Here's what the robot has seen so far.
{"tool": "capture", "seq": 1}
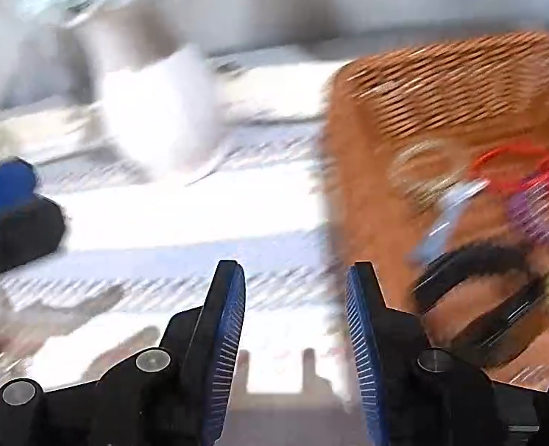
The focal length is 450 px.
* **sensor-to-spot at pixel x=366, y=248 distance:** 0.22 meters.
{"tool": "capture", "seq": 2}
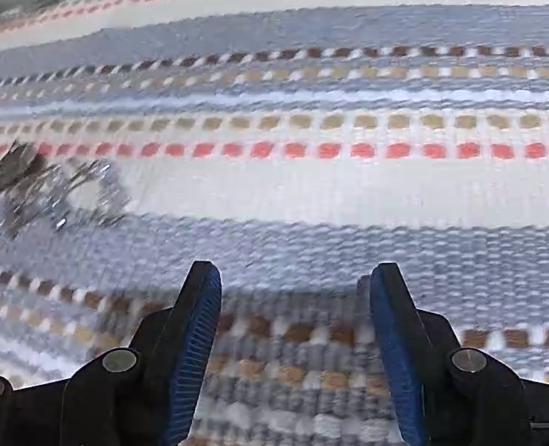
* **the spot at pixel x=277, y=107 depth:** 0.18 meters.
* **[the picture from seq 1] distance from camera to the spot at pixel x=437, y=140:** 0.30 meters.
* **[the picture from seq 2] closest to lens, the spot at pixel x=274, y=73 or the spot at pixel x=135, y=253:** The spot at pixel x=135, y=253.
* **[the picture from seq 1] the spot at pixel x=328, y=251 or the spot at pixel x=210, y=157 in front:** The spot at pixel x=328, y=251.
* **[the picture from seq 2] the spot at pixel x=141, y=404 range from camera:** 0.08 meters.
